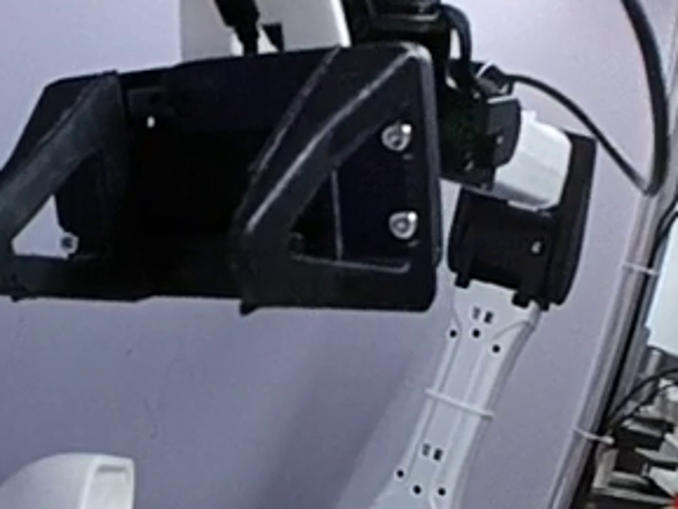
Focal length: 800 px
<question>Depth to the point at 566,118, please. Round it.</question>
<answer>It's about 78cm away.</answer>
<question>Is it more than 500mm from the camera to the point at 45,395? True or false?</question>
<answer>True</answer>
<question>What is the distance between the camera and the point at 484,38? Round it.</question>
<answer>It's about 76cm away.</answer>
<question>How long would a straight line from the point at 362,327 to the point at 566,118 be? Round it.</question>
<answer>About 29cm, straight-line.</answer>
